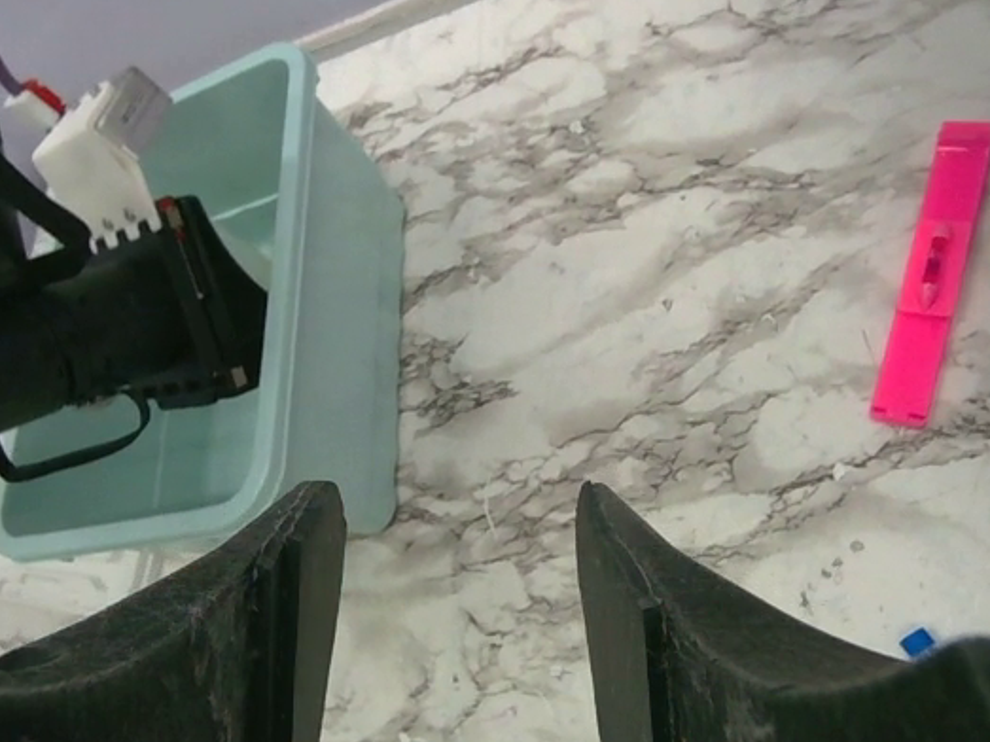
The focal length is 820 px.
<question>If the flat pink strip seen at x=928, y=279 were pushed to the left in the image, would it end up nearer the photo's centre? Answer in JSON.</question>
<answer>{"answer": "yes"}</answer>
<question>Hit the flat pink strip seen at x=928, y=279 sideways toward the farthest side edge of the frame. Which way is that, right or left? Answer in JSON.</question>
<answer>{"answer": "left"}</answer>
